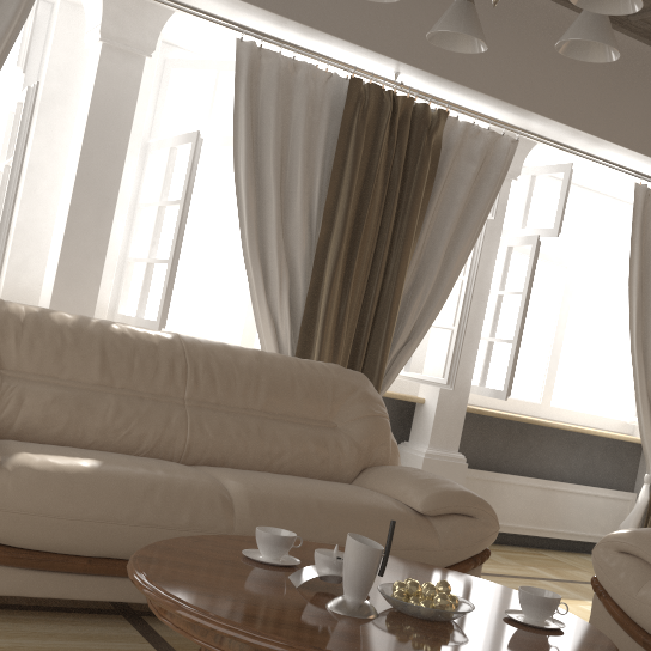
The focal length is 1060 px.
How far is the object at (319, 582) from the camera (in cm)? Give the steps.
Endpoints: (288, 580), (342, 580)
True size ~ 12.6 cm
Apparent size = 342 - 288 = 54 px
Depth = focal length * true size / apparent size = 1060 * 12.6 / 54 = 247.3 cm
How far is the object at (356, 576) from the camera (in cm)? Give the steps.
Endpoints: (392, 520), (373, 618)
True size ~ 21.8 cm
Apparent size = sqrt((392 - 373)**2 + (618 - 520)**2) = 100 px
Depth = focal length * true size / apparent size = 1060 * 21.8 / 100 = 231.1 cm
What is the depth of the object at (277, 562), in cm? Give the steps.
Endpoints: (242, 554), (300, 562)
True size ~ 14.8 cm
Apparent size = sqrt((300 - 242)**2 + (562 - 554)**2) = 59 px
Depth = focal length * true size / apparent size = 1060 * 14.8 / 59 = 265.9 cm
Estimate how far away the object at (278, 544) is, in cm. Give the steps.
Endpoints: (256, 542), (301, 542)
True size ~ 11.4 cm
Apparent size = 301 - 256 = 45 px
Depth = focal length * true size / apparent size = 1060 * 11.4 / 45 = 268.5 cm
